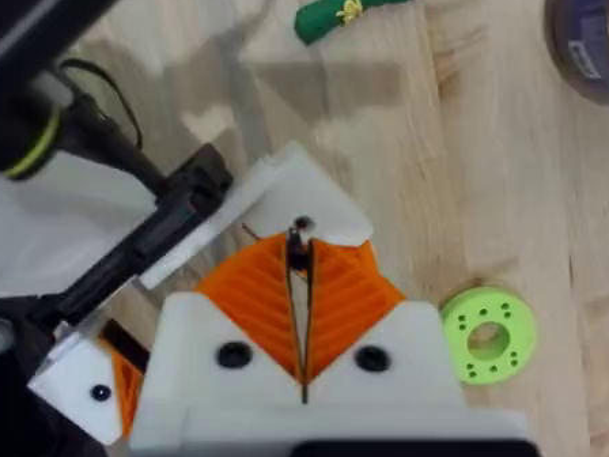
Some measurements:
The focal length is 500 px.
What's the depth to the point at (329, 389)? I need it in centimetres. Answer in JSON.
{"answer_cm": 12.8}
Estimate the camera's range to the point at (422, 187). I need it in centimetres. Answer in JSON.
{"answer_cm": 41.0}
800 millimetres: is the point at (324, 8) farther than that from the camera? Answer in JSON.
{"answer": false}
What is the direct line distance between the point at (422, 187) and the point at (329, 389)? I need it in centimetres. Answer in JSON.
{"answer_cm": 30.6}
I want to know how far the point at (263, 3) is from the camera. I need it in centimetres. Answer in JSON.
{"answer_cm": 35.9}
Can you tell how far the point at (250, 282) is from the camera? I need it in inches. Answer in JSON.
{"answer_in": 6.7}
